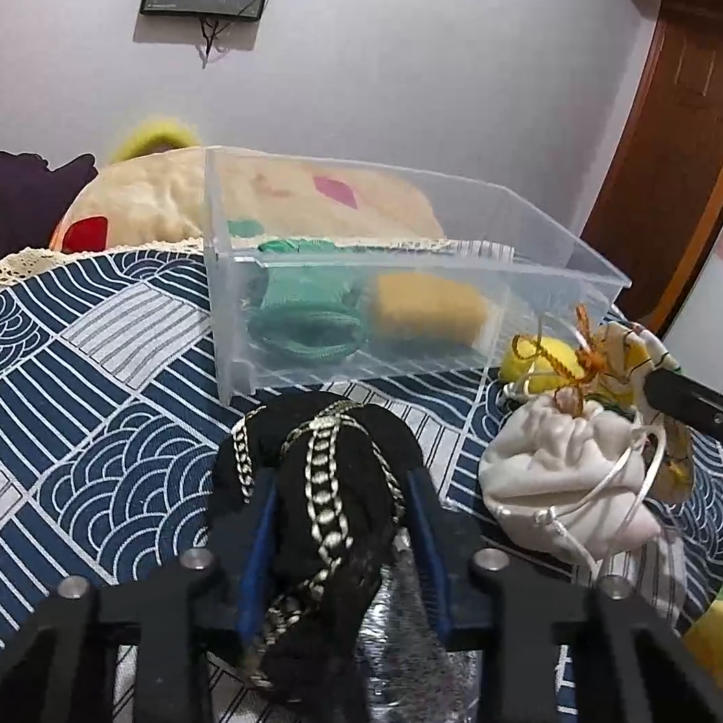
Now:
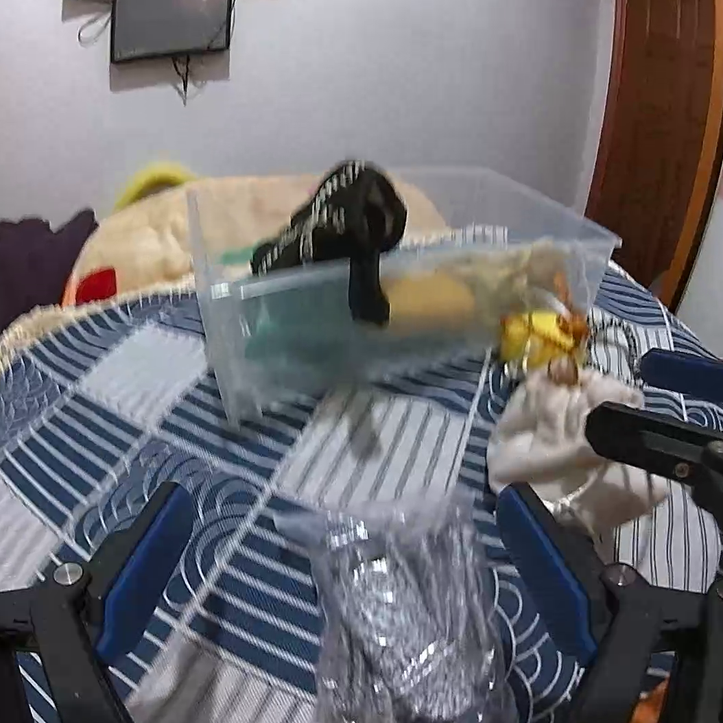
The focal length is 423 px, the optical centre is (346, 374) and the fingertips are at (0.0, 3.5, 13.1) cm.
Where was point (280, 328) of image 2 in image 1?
[287, 305]
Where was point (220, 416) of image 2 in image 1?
[210, 390]
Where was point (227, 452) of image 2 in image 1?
[214, 428]
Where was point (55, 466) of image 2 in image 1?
[26, 419]
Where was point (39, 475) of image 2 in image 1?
[8, 426]
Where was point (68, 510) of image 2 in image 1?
[36, 468]
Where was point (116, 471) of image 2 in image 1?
[93, 432]
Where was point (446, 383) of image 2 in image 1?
[444, 392]
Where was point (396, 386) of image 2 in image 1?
[395, 387]
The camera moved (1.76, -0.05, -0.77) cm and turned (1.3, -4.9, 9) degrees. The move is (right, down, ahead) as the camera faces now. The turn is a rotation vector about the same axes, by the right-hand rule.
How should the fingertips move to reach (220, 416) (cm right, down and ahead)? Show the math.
Match in image 1: (210, 390)
Lens distortion: small
Corrected for the turn = (210, 390) rotated by (-1.3, 4.9, -9) degrees = (253, 417)
Parallax in x = 253 - 220 = 33 px
Pixels from centre = 253 - 346 = -93 px
Depth = (focal length * move right - pixels from centre * move ahead) / parallax = (423 * 1.76 - (-93) * (-0.77)) / 33 = (744.48 - 71.61) / 33 = 672.87 / 33 = 20.4 cm
Right of the camera: about -6.3 cm
Down from the camera: about 2.1 cm
Offset = (right, down, depth) - fingertips = (-6.3, 2.1, 20.4) - (0.0, 3.5, 13.1) = (-6.3, -1.4, 7.3) cm
If I closed now, would that point be between the fingertips? no
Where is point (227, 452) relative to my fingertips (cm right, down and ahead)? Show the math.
Match in image 1: (214, 428)
Lens distortion: small
Corrected for the turn = (214, 428) rotated by (-1.3, 4.9, -9) degrees = (263, 453)
Parallax in x = 263 - 227 = 36 px
Pixels from centre = 263 - 346 = -83 px
Depth = (focal length * move right - pixels from centre * move ahead) / parallax = (423 * 1.76 - (-83) * (-0.77)) / 36 = (744.48 - 63.91) / 36 = 680.57 / 36 = 18.9 cm
Right of the camera: about -5.5 cm
Down from the camera: about 3.6 cm
Offset = (right, down, depth) - fingertips = (-5.5, 3.6, 18.9) - (0.0, 3.5, 13.1) = (-5.5, 0.1, 5.8) cm
If I closed now, would that point be between the fingertips? no
